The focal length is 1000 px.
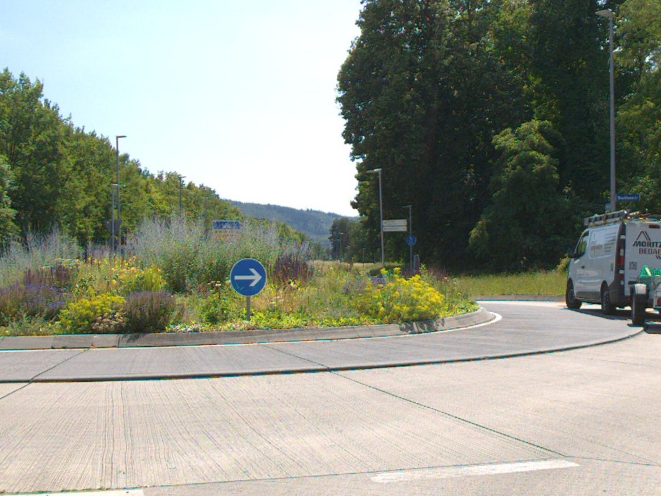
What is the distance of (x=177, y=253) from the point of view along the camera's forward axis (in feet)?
63.1

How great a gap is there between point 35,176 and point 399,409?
7263 cm

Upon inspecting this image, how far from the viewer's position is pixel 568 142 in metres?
60.9

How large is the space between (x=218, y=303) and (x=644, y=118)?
34069 mm

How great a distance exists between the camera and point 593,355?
13372 millimetres

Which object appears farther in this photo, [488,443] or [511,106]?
[511,106]

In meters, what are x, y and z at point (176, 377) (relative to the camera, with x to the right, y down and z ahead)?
(-1.77, 1.41, 11.53)

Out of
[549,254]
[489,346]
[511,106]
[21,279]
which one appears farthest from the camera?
[511,106]

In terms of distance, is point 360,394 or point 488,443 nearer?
point 488,443

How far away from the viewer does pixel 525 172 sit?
176ft

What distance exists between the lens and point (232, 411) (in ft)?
31.2

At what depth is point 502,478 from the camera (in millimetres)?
6577

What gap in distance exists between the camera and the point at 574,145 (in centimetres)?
6206

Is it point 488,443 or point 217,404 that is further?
point 217,404

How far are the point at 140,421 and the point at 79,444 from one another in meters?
1.06

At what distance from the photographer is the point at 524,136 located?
55731 millimetres

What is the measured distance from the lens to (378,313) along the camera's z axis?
17.1 m

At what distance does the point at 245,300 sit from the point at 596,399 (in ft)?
30.2

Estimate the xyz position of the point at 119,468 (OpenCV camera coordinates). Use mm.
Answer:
(-1494, 1490, 7115)

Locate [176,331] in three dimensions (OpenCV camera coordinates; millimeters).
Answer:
(-2281, 1178, 14851)

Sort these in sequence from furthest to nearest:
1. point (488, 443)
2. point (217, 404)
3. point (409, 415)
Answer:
point (217, 404) > point (409, 415) > point (488, 443)

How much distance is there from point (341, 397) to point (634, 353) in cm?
537

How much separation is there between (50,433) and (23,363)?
481 cm
